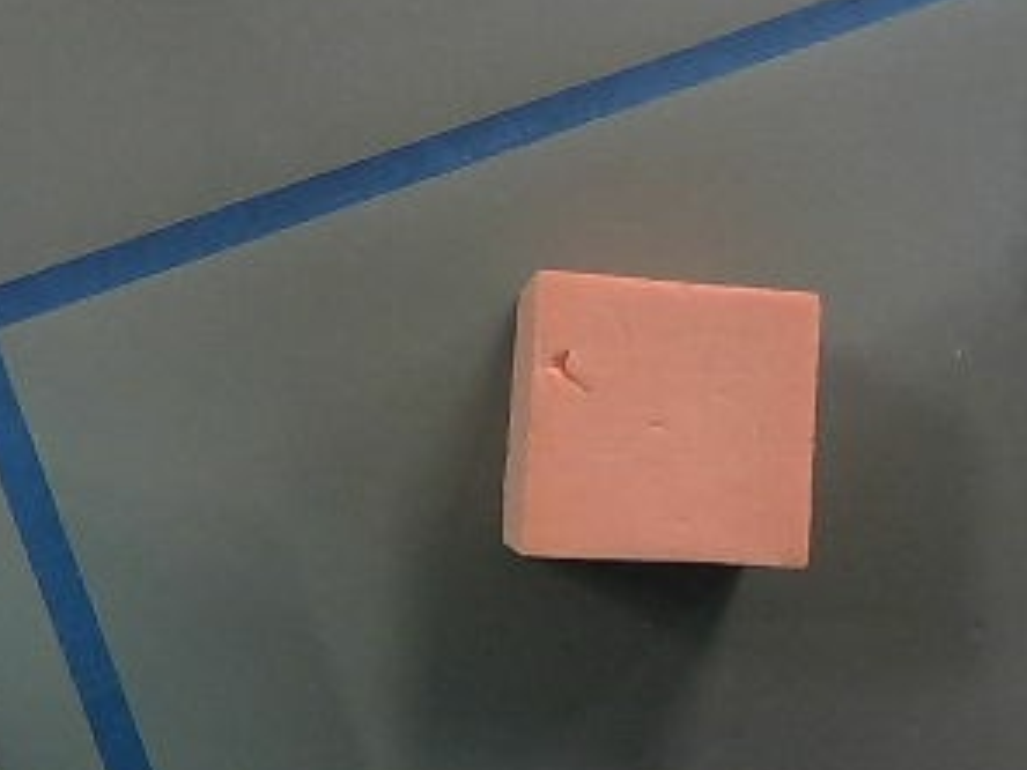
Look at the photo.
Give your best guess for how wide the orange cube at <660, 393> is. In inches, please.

About 2.6 inches

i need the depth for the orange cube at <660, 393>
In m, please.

About 0.344 meters

